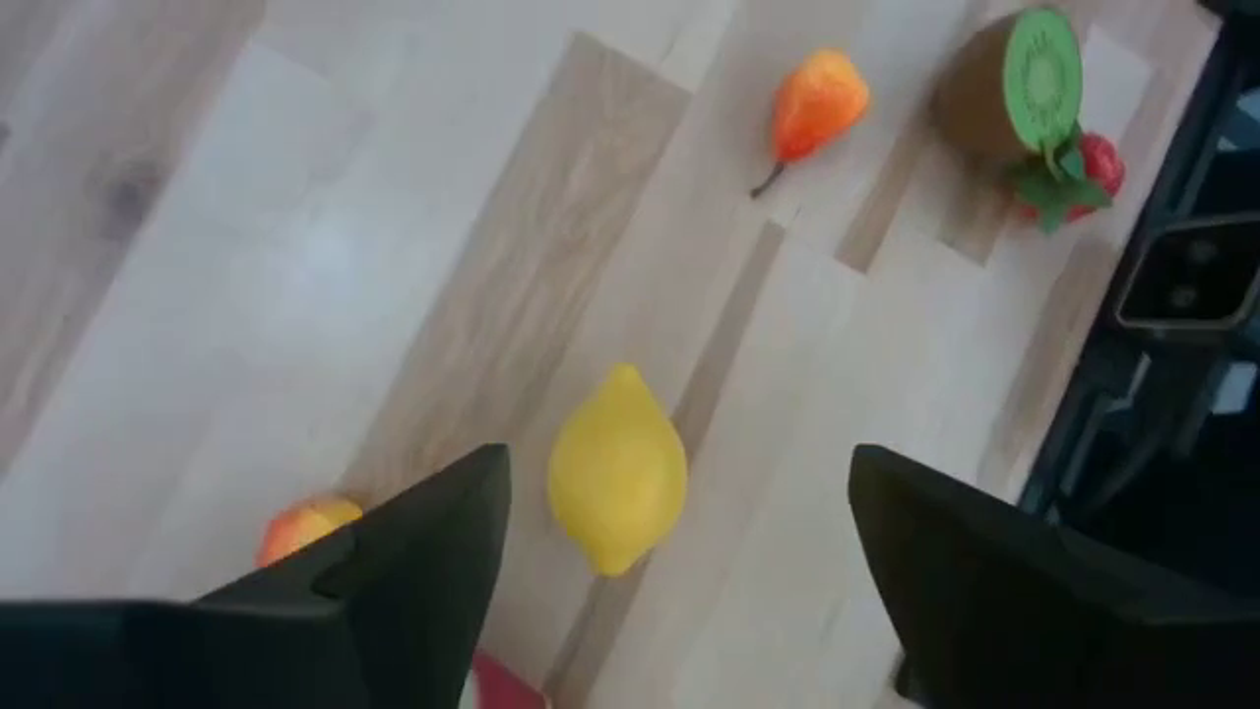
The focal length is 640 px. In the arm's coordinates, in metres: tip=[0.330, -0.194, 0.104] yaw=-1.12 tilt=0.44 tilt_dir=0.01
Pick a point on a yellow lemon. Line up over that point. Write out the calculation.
Yellow lemon: pixel (615, 469)
Spot straight below the gripper: (616, 438)
Offset right in the picture ≈ -0.001 m
Offset up in the picture ≈ -0.009 m
Picture right, in the arm's axes = (cos(yaw), sin(yaw)) = (cos(-1.12), sin(-1.12)) = (0.436, -0.900)
Picture up, in the arm's axes = (-sin(yaw), cos(yaw)) = (0.900, 0.436)
Move = offset right × picture right + offset up × picture up = -0.001 × (0.436, -0.900) + (-0.009) × (0.900, 0.436) = (-0.009, -0.003) m
Goal = tip + move = (0.330, -0.194) + (-0.009, -0.003) = (0.321, -0.197) m
Length of the move = √((-0.009)² + (-0.003)²) = 0.009 m
Already lined up (within 0.02 m)? 0.009 < 0.02, so yes
